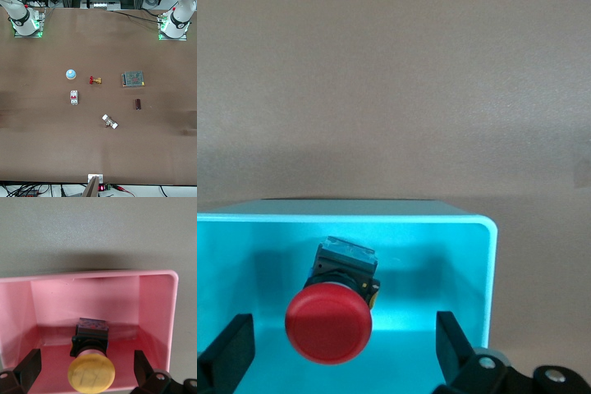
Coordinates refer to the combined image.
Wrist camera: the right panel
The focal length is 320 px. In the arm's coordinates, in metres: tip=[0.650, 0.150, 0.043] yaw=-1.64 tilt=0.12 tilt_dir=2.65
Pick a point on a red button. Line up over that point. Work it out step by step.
Red button: at (329, 322)
Spot straight below the gripper: (346, 320)
Offset right in the picture: about -0.004 m
Offset up in the picture: about 0.017 m
Picture right, in the arm's axes = (cos(yaw), sin(yaw)) = (cos(-1.64), sin(-1.64)) = (-0.069, -0.998)
Picture up, in the arm's axes = (-sin(yaw), cos(yaw)) = (0.998, -0.069)
Move = offset right * picture right + offset up * picture up = -0.004 * (-0.069, -0.998) + 0.017 * (0.998, -0.069) = (0.017, 0.003) m
New position = tip + move = (0.650, 0.150) + (0.017, 0.003) = (0.667, 0.153) m
Length of the move = sqrt(0.017^2 + 0.003^2) = 0.017 m
Lined up before the move (within 0.02 m)? 0.017 < 0.02, so yes
